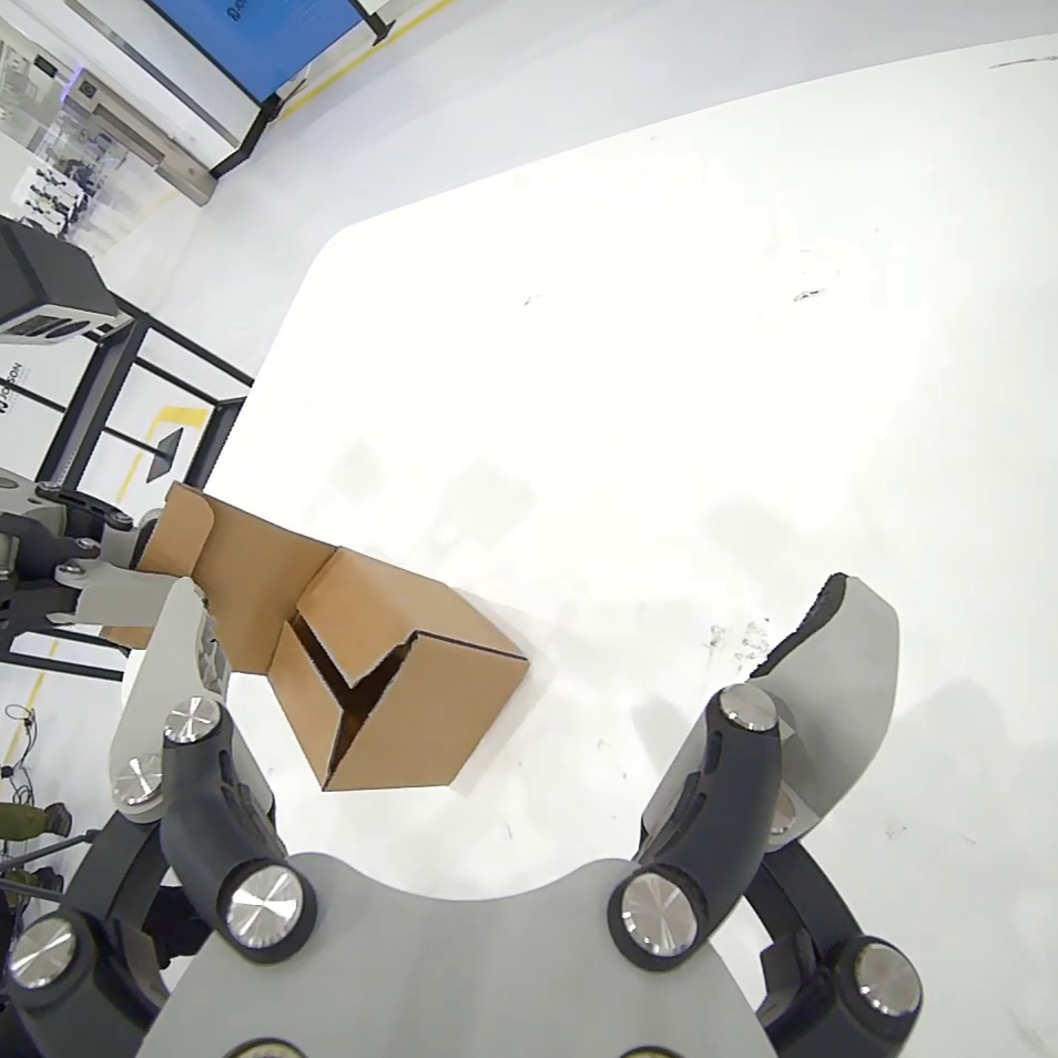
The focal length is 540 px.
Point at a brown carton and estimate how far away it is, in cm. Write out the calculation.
Location: (387, 677)
Opposite edges: (292, 726), (357, 553)
Apparent span = √((357 - 292)² + (726 - 553)²) = 185 px
True span ≈ 8.3 cm
Distance = focal length × true span / apparent span = 540 × 8.3 / 185 = 24.2 cm
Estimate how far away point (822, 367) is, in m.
0.231
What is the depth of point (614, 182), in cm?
36.0
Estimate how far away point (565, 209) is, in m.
0.383
